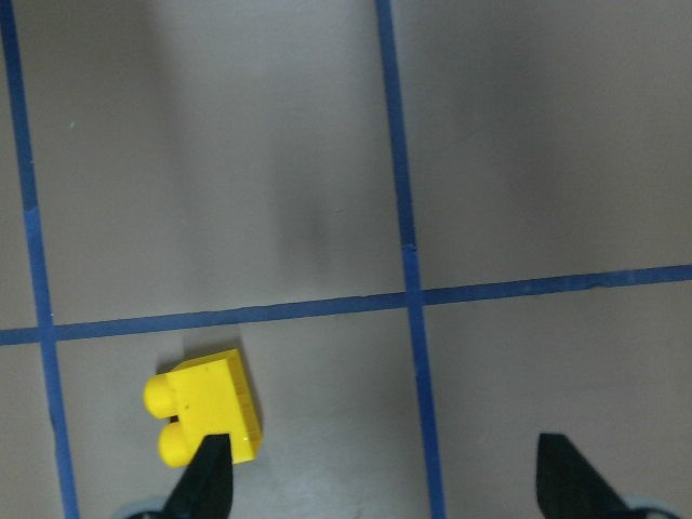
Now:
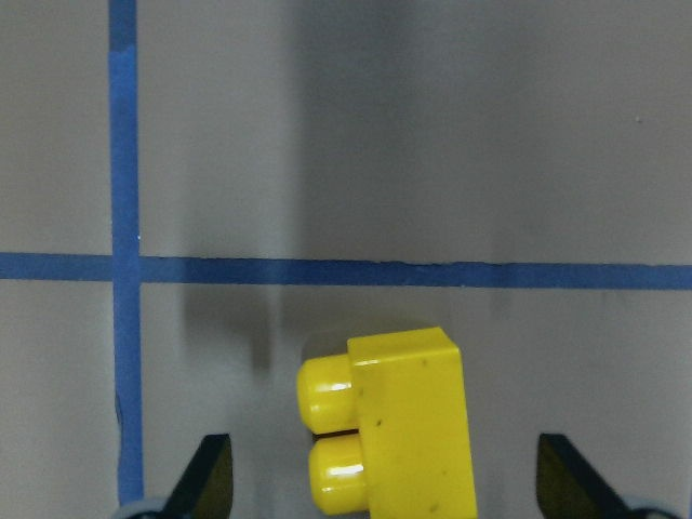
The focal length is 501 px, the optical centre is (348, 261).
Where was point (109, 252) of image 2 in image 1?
[35, 325]
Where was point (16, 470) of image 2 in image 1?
out of view
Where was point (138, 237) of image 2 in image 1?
[52, 314]
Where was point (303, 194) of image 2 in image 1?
[144, 278]
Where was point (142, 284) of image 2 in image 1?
[57, 342]
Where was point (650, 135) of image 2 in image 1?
[348, 218]
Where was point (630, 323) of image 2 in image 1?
[355, 333]
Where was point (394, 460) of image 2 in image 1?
[198, 428]
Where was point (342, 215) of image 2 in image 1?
[168, 288]
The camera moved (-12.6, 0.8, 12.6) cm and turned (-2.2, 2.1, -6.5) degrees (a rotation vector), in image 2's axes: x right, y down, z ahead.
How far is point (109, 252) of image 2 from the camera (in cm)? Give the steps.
Match in image 1: (35, 325)
Lens distortion: small
Corrected for the turn = (35, 325) rotated by (2.2, -2.1, 6.5) degrees = (6, 269)
Disparity in x = 6 − 109 = -103 px
Pixels from centre = 6 − 348 = -342 px
Depth = (focal length × move right − pixels from centre × move ahead) / disparity = (501 × (-12.6) − (-342) × 12.6) / (-103) = (-6312.6 − (-4309.2)) / (-103) = -2003.4 / (-103) = 19.5 cm
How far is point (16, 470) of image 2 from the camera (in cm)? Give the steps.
Match in image 1: out of view, so can't triangulate
Depth ≈ 19.7 cm
